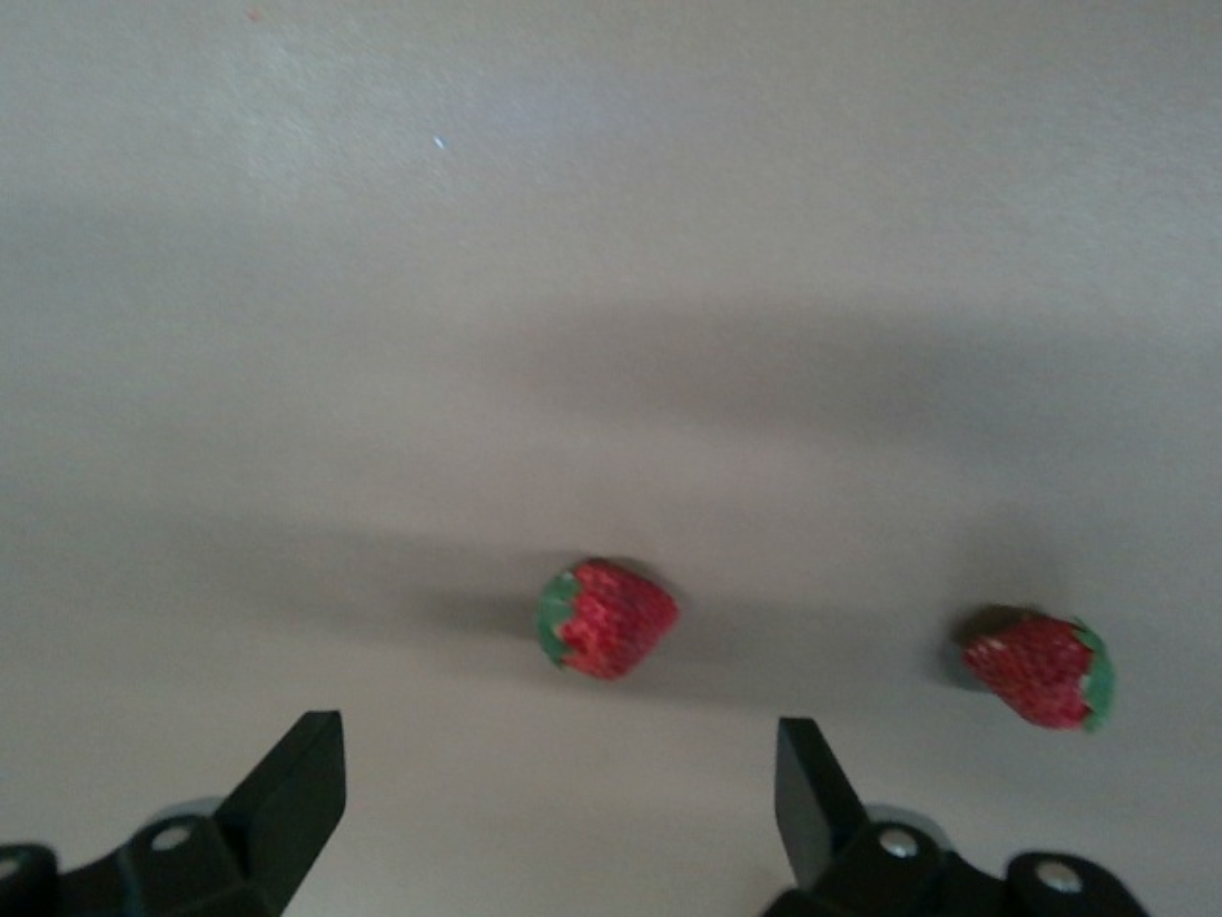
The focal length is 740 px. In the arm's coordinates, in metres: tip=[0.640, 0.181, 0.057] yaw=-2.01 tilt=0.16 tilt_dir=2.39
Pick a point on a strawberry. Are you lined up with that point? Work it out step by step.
Strawberry: pixel (604, 616)
Where the gripper would land: (581, 641)
Offset right in the image ≈ 0.006 m
Offset up in the image ≈ 0.007 m
Image right, in the arm's axes = (cos(yaw), sin(yaw)) = (cos(-2.01), sin(-2.01)) = (-0.425, -0.905)
Image up, in the arm's axes = (-sin(yaw), cos(yaw)) = (0.905, -0.425)
Move = offset right × image right + offset up × image up = 0.006 × (-0.425, -0.905) + 0.007 × (0.905, -0.425) = (0.004, -0.008) m
Goal = tip + move = (0.640, 0.181) + (0.004, -0.008) = (0.644, 0.173) m
Distance to move = √(0.004² + (-0.008)²) = 0.009 m
Lined up (within 0.02 m)? 0.009 < 0.02, so yes
